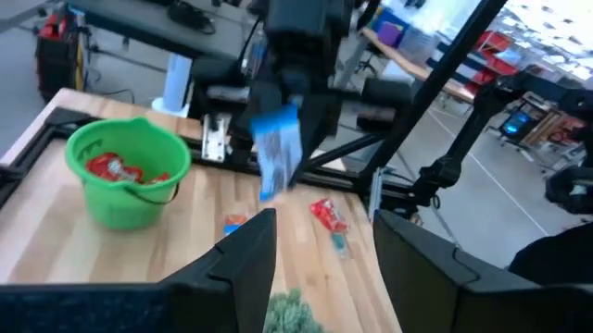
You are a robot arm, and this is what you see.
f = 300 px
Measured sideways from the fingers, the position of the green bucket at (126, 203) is 0.26 meters left.
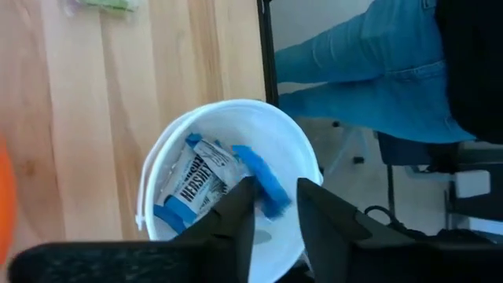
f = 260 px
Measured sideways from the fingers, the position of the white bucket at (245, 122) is 0.02 meters left.
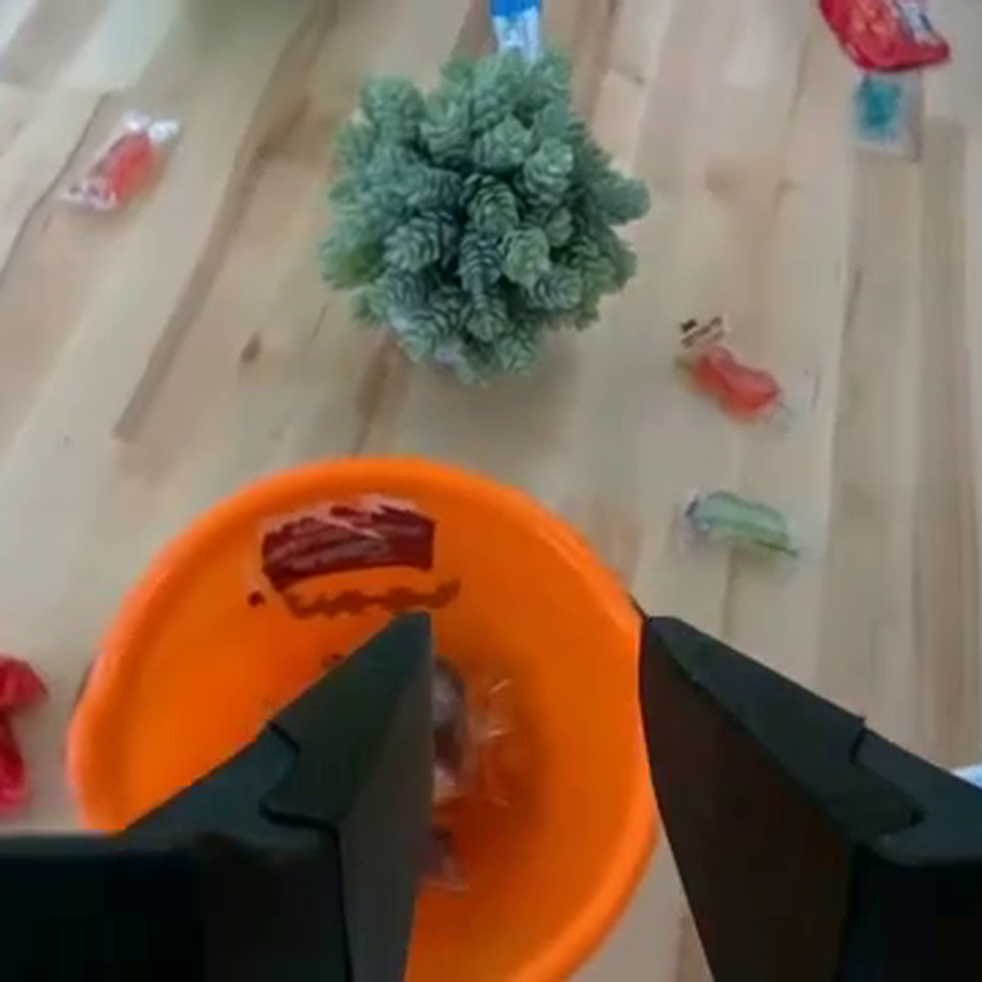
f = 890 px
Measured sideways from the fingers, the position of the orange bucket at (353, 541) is 0.05 meters left.
